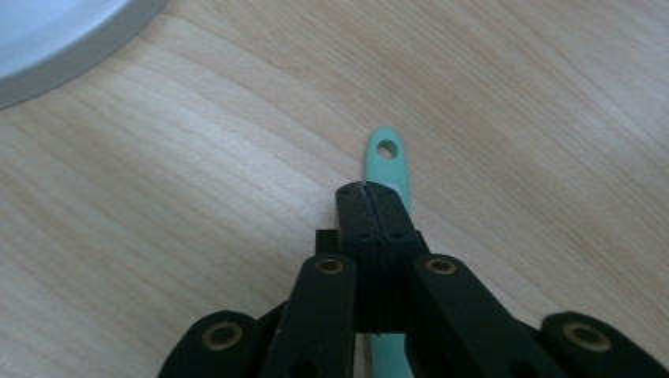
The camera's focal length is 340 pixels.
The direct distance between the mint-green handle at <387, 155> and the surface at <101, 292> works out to 4.1 inches.
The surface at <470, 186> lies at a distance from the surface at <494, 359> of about 3.4 inches.
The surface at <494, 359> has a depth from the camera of 1.9 inches.
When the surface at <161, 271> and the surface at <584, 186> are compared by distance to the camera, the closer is the surface at <161, 271>.
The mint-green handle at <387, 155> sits 4.9 inches from the camera.
